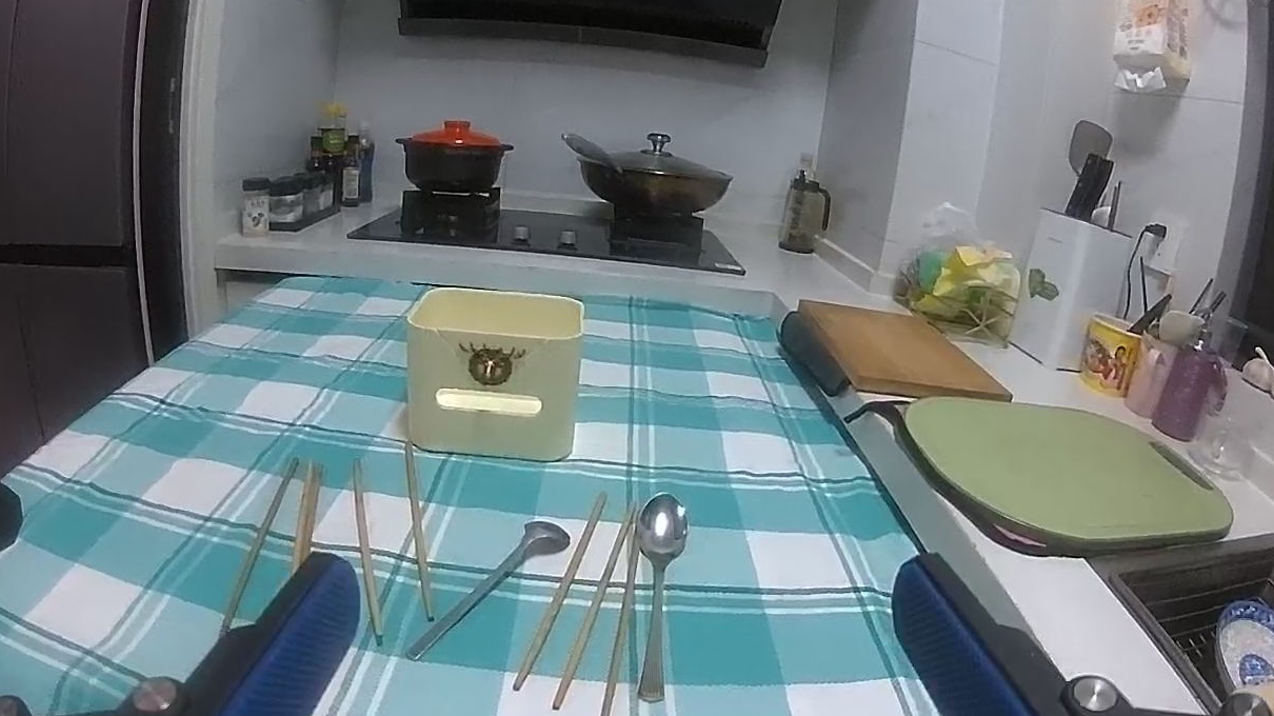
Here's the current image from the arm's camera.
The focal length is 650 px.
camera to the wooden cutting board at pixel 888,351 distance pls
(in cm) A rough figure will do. 79 cm.
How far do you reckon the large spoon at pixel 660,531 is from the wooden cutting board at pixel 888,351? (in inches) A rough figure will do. 18 in.
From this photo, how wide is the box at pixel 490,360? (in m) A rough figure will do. 0.16 m.
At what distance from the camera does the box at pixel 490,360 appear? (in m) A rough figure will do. 0.56 m.
